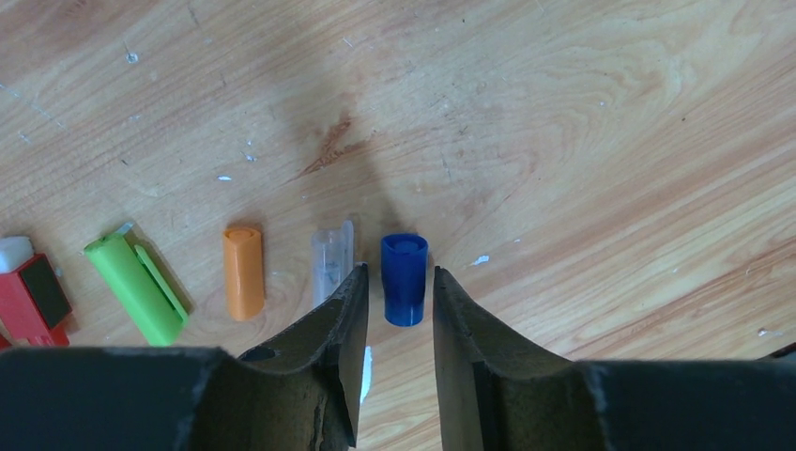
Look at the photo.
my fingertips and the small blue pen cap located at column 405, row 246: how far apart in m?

Approximately 0.015 metres

